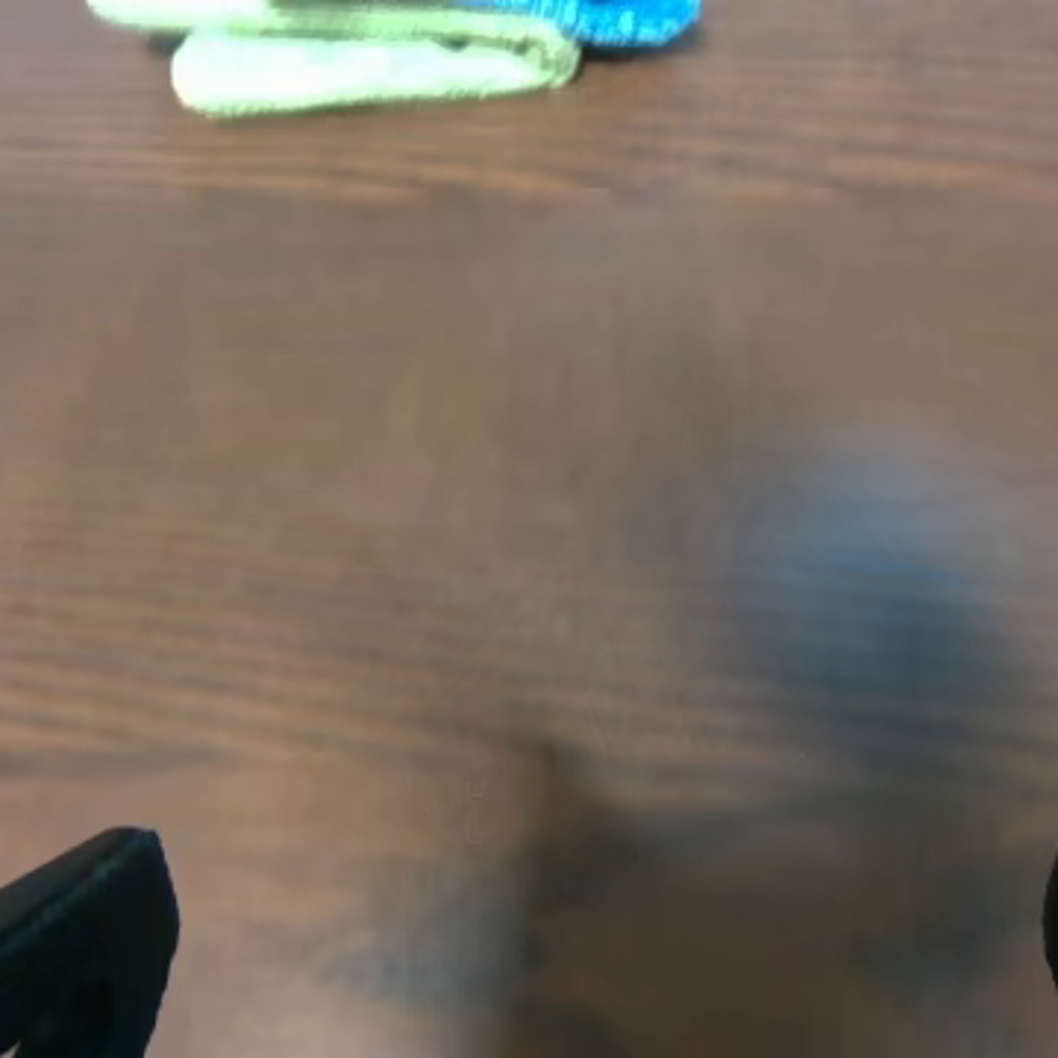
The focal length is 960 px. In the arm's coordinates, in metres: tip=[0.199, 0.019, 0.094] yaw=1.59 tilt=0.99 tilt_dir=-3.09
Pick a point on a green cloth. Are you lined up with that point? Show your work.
Green cloth: pixel (274, 57)
Spot straight below the gripper: (613, 981)
Offset right in the picture ≈ -0.109 m
Offset up in the picture ≈ 0.271 m
Picture right, in the arm's axes = (cos(yaw), sin(yaw)) = (cos(1.59), sin(1.59)) = (-0.019, 1.000)
Picture up, in the arm's axes = (-sin(yaw), cos(yaw)) = (-1.000, -0.019)
Move = offset right * picture right + offset up * picture up = -0.109 * (-0.019, 1.000) + 0.271 * (-1.000, -0.019) = (-0.269, -0.114) m
New position = tip + move = (0.199, 0.019) + (-0.269, -0.114) = (-0.070, -0.095) m
Length of the move = sqrt((-0.269)^2 + (-0.114)^2) = 0.292 m
Lined up (within 0.02 m)? 0.292 >= 0.02, so no
